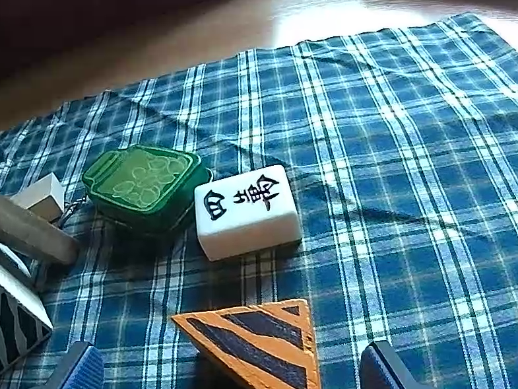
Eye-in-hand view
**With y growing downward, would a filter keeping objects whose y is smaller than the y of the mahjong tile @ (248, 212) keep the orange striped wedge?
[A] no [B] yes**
A

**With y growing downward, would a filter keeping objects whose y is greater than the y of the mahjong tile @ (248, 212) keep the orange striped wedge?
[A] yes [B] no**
A

